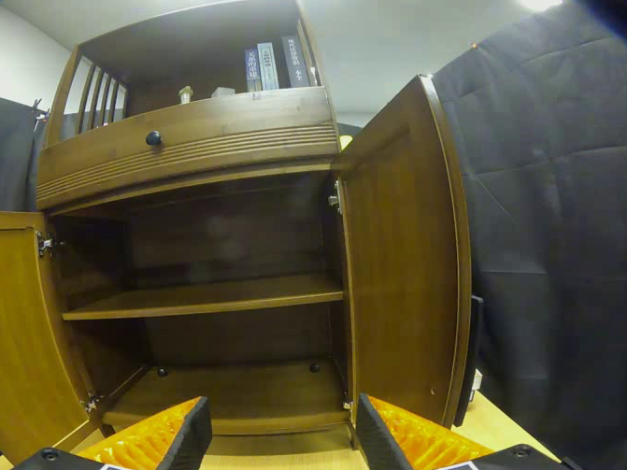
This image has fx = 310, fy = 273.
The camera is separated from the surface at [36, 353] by 0.288 metres.
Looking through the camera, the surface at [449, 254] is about 0.173 metres away.
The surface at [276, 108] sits 0.431 metres from the camera.
